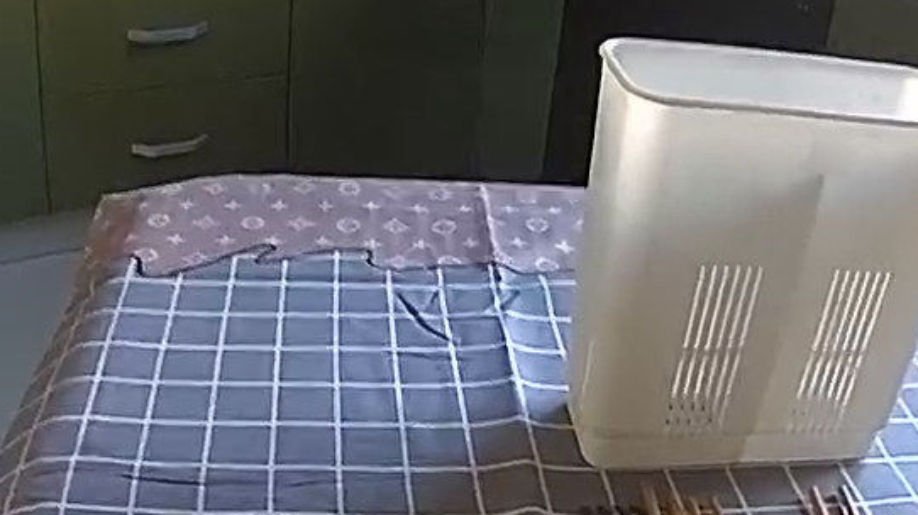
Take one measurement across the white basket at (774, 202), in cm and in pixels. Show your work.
True size ~ 16.6 cm
Opposite edges: (759, 463), (803, 54)
Size in the image = sqrt((803 - 759)**2 + (463 - 54)**2) = 411 px
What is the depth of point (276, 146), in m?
1.99
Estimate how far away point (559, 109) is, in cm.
187.6
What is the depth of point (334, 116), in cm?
201.9
